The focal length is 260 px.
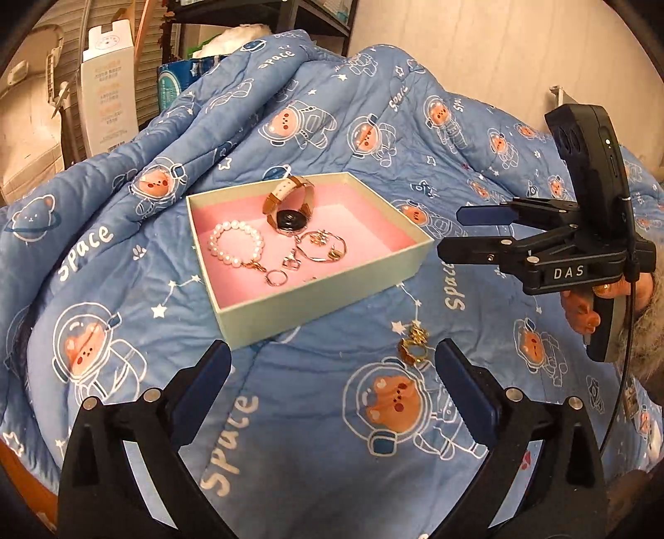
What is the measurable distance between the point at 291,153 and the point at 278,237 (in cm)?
15.7

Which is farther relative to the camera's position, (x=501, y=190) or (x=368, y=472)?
(x=501, y=190)

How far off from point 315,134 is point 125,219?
283mm

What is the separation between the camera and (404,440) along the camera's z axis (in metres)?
0.137

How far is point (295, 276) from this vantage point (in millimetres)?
231

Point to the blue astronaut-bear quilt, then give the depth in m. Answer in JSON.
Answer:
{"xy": [291, 435], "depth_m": 0.131}

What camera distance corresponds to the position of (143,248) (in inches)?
8.23

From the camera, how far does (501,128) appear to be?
467 millimetres

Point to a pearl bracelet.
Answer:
(237, 247)

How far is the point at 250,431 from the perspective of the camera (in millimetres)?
127

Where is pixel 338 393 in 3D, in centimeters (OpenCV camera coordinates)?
(0.5, 8.6, 15.9)

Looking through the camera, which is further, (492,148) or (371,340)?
(492,148)

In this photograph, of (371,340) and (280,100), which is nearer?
(371,340)

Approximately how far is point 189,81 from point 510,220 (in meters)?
0.582

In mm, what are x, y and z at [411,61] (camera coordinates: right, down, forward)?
(162, -418, 370)

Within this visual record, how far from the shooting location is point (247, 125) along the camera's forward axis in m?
0.320

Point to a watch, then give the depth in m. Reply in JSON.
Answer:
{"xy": [291, 207], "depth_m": 0.298}

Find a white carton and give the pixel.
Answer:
[108, 95]

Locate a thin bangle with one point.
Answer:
(328,249)

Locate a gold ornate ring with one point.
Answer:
(413, 346)

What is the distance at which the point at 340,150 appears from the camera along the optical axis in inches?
14.83

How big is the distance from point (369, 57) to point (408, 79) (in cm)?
8.9

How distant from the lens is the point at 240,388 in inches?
5.85
